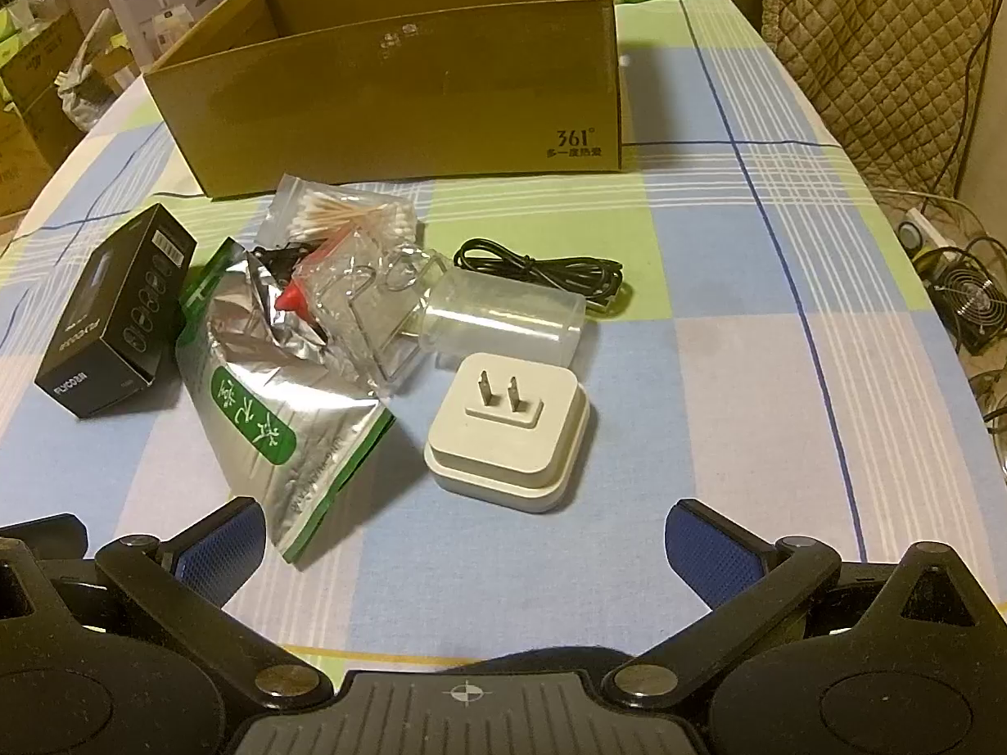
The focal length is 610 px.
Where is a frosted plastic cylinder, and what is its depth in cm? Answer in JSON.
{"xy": [474, 310], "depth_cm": 30.2}
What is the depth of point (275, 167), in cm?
43.5
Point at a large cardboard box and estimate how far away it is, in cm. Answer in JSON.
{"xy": [469, 51], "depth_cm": 34.1}
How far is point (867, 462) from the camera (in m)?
0.239
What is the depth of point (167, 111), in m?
0.398
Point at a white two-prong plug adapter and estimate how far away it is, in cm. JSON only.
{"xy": [510, 421], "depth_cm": 25.5}
